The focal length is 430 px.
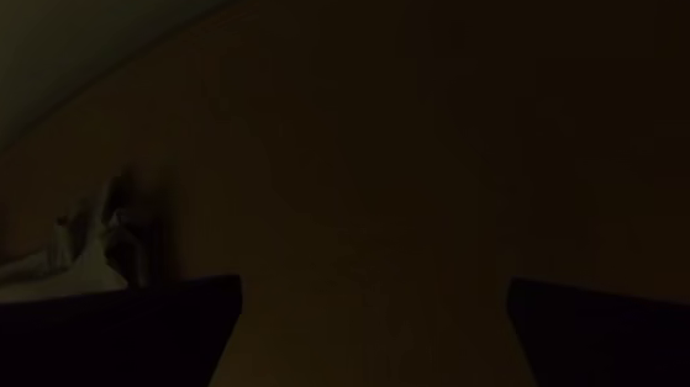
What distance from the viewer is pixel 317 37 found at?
38.6 cm

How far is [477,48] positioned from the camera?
32.6 centimetres

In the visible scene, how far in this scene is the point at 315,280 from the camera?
0.34 meters

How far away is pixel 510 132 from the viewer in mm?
304

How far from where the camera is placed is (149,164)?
1.432ft

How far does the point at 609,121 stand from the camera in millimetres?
275

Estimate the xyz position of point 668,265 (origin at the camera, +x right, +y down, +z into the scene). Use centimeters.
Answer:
(23.3, 5.5, 24.0)

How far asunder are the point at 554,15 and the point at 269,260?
0.32m

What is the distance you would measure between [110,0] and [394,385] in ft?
1.68

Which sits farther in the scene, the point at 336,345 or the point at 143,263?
the point at 143,263

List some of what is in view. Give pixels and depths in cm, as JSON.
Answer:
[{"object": "t-shirt", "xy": [80, 270], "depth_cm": 43.6}]

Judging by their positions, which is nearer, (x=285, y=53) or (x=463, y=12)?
(x=463, y=12)

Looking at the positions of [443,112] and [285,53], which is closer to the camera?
[443,112]

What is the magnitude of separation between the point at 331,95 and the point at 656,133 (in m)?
0.28

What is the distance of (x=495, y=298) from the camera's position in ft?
0.94

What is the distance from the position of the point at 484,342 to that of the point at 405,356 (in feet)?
0.20

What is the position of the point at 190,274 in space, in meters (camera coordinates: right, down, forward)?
(-0.149, 0.078, 0.386)

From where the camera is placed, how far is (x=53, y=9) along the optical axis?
0.40 meters
